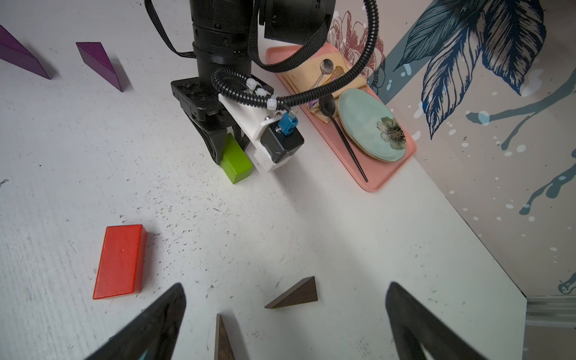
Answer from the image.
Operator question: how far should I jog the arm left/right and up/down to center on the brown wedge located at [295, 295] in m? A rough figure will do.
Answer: right: 0.01, down: 0.13
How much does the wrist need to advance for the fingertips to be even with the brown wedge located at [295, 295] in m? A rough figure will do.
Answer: 0.09
